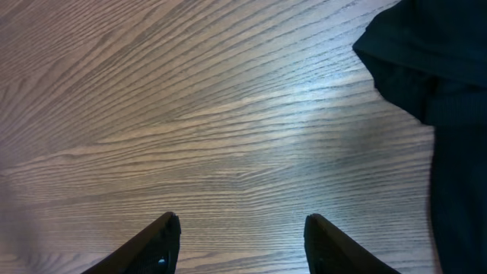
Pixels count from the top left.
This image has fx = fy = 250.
Figure out if the end effector must move up or down in its own image frame to point at the black cloth at (420,48).
Answer: up
How much farther forward along the gripper's pointing direction is the black cloth at (420,48) than the fingertips (m)?
Answer: 0.106m
What is the lateral distance, with direction, from the gripper tips to the black cloth at (420,48) (m)?
Answer: right by 0.122m
